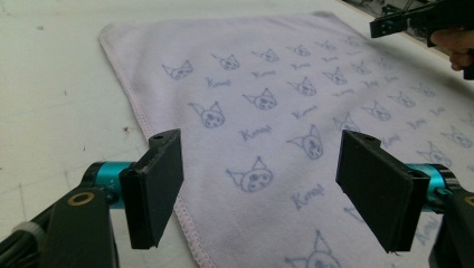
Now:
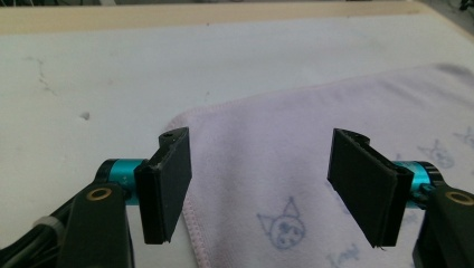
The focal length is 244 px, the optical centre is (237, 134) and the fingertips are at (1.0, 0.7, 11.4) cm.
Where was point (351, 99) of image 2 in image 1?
[242, 25]
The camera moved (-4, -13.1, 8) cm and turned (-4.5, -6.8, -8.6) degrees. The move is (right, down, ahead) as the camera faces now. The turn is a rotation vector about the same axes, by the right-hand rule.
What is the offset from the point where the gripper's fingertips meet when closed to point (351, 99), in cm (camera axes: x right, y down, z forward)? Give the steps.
Same point in image 1: (242, 25)
Lens distortion: small
Corrected for the turn = (242, 25) rotated by (4.5, 6.8, 8.6) degrees = (291, 4)
Shift in y = 4 - 99 = -95 px
Pixels from centre = 4 - 134 = -130 px
Depth = (focal length · move down - pixels from centre · move ahead) / shift = (244 · (-13.1) - (-130) · 8) / (-95) = (-3196.4 - (-1040)) / (-95) = -2156.4 / (-95) = 22.7 cm
Right of the camera = (x - centre x) · depth / focal length = (351 - 237) · 22.7 / 244 = 10.6 cm
Down from the camera = (y - centre y) · depth / focal length = (99 - 134) · 22.7 / 244 = -3.3 cm
From the fingertips = (right, down, depth) - fingertips = (10.6, -3.3, 22.7) - (1.0, 0.7, 11.4) = (9.6, -4.0, 11.3) cm
Would closing now pinch that exact spot? no
